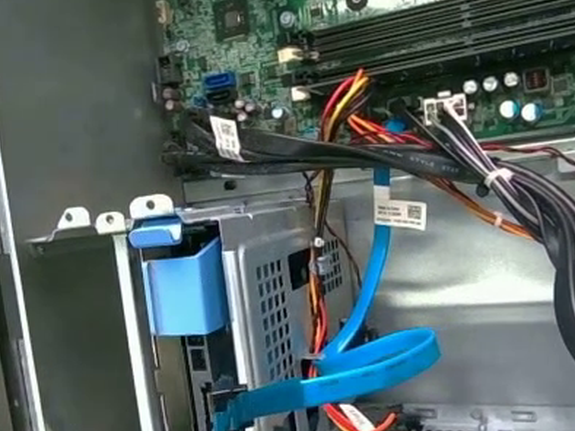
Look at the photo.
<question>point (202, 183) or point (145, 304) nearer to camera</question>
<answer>point (145, 304)</answer>
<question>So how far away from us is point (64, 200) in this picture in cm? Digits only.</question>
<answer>24.4</answer>
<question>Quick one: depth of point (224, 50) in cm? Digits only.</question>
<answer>33.2</answer>
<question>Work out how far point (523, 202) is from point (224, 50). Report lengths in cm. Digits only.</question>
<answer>19.0</answer>
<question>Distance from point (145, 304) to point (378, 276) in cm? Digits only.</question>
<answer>11.2</answer>
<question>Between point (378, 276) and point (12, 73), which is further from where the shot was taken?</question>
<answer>point (378, 276)</answer>
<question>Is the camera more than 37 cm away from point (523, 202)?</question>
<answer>no</answer>
